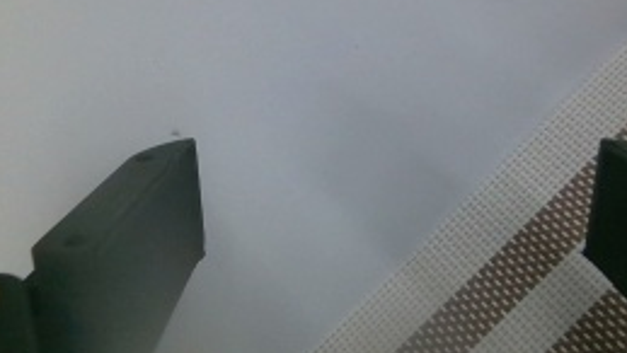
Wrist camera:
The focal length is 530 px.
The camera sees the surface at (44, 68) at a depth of 7.3 inches.
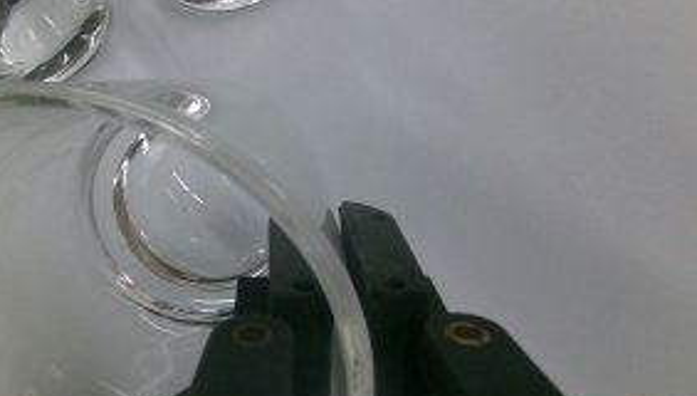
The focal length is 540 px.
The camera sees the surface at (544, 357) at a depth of 6.7 inches.
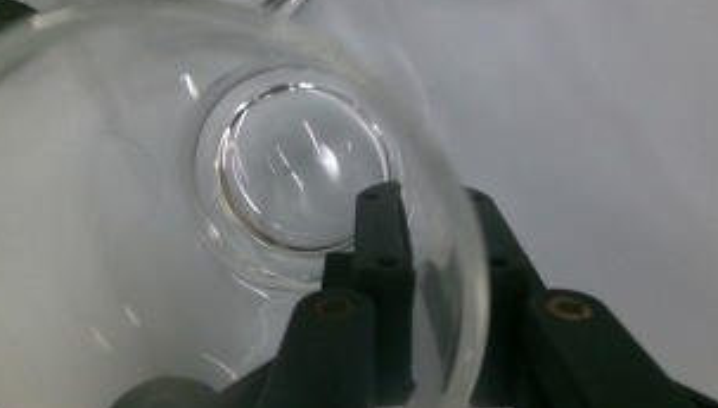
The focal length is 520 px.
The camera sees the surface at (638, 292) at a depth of 5.3 inches.
